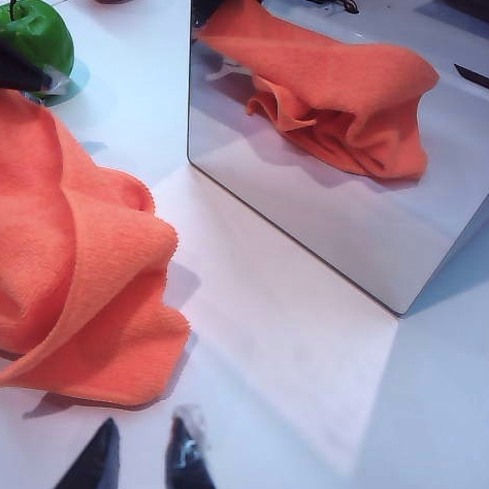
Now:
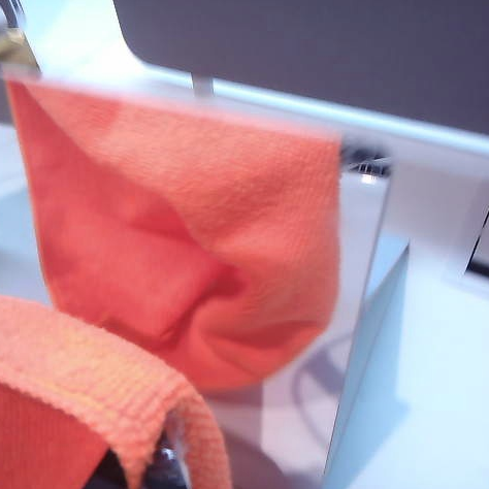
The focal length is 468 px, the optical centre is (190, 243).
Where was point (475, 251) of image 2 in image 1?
out of view
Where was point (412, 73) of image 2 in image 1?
out of view
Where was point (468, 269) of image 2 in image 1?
out of view
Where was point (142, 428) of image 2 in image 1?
moved
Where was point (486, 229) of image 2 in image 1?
out of view
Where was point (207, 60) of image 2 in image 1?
out of view
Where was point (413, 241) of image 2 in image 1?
out of view
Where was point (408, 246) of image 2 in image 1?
out of view
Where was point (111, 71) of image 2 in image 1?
out of view
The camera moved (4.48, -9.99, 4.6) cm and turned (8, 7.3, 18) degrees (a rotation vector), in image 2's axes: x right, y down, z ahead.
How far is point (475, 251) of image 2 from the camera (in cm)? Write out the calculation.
In image 1: out of view, so can't triangulate
Depth ~ 34.8 cm
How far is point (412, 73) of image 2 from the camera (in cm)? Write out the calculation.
In image 1: out of view, so can't triangulate
Depth ~ 39.1 cm
